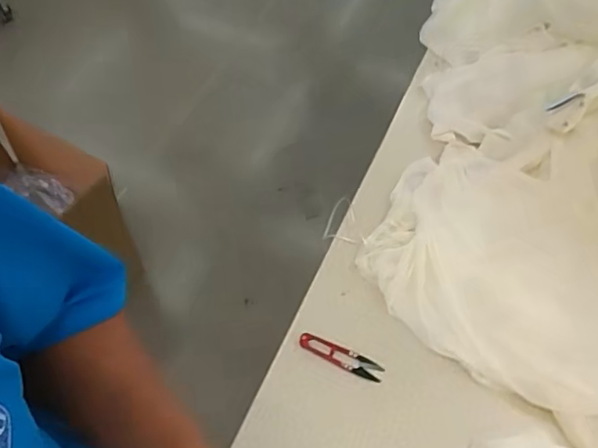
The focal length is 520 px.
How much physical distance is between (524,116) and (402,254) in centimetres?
27.3

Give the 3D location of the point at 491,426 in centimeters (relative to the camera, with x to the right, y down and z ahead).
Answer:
(20.2, 21.3, 55.1)

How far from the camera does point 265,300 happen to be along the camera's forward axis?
1.785 metres

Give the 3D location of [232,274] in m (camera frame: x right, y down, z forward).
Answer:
(-0.229, 0.175, 1.812)

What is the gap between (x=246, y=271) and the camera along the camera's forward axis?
1801mm

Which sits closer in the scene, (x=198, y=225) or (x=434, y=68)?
(x=434, y=68)

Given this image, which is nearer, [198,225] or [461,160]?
[461,160]

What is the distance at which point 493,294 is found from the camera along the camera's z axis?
2.040 feet

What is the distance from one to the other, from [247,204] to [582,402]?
129.2cm

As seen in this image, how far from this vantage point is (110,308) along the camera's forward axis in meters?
0.388

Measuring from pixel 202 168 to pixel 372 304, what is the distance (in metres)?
1.229

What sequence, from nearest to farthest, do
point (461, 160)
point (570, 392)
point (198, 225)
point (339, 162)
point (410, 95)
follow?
point (570, 392)
point (461, 160)
point (410, 95)
point (339, 162)
point (198, 225)

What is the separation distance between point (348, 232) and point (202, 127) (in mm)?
1138

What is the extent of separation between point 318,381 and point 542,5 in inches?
24.25

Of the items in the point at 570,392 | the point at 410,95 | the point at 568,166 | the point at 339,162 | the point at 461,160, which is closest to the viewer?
the point at 570,392

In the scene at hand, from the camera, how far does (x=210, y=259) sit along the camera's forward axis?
1.820 metres

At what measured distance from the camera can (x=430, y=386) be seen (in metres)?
0.586

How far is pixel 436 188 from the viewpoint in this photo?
719 millimetres

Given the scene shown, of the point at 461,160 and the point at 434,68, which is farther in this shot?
the point at 434,68

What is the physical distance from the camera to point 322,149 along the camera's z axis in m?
1.598

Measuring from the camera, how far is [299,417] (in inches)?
22.65

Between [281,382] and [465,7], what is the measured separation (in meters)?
0.688

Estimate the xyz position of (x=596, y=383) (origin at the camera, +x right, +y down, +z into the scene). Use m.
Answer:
(0.309, 0.166, 0.546)
